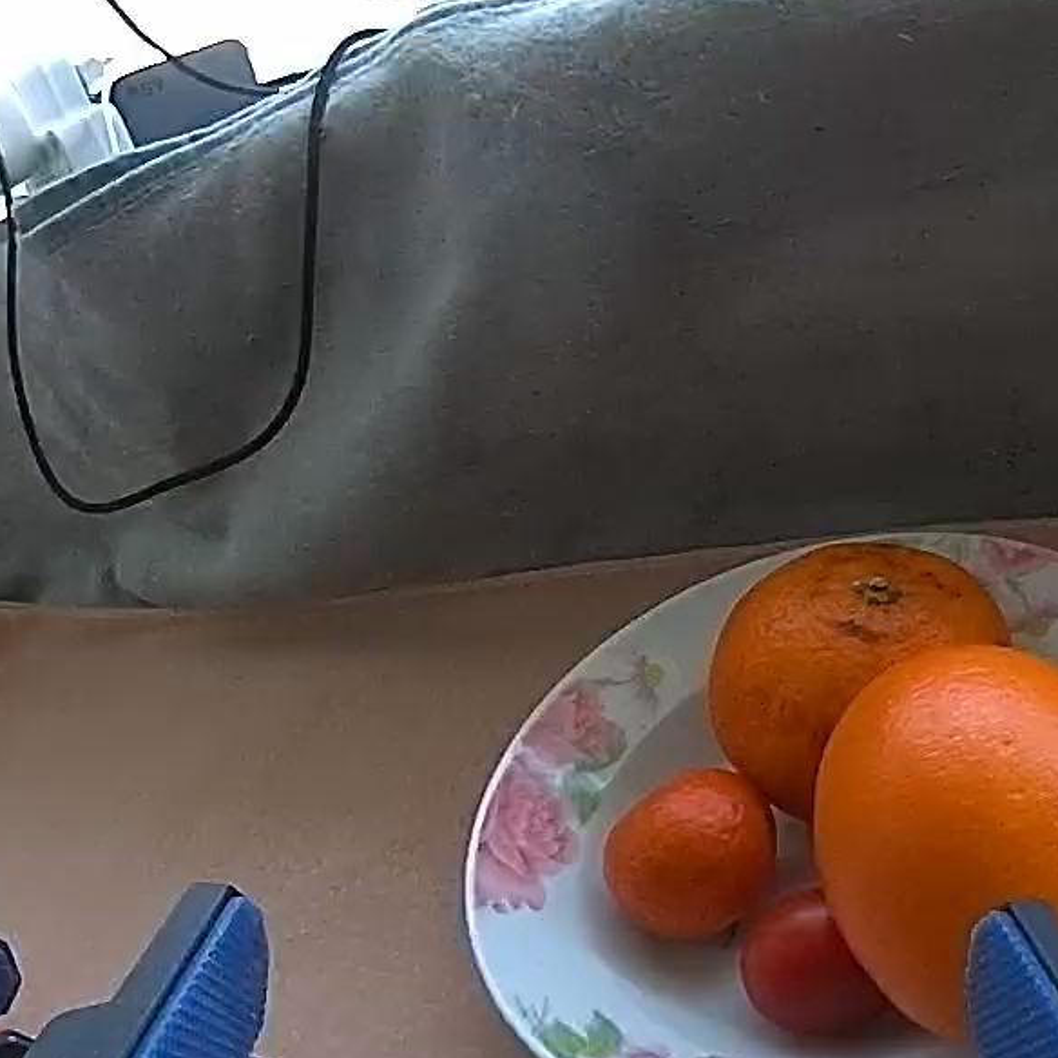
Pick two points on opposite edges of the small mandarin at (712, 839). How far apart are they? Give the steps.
Physical size: about 4.1 cm
Edge pixels: (629, 924), (758, 794)
Size in pixels = sqrt((758 - 629)^2 + (924 - 794)^2) = 183 px
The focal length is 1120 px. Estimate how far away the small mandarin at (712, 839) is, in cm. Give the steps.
Depth = focal length * physical size / size in pixels = 1120 * 4.1 / 183 = 25.1 cm
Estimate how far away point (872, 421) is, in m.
0.31
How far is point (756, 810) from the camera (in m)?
0.24
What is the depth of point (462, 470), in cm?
34.9
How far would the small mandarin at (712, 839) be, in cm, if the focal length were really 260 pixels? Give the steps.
Depth = focal length * physical size / size in pixels = 260 * 4.1 / 183 = 5.8 cm
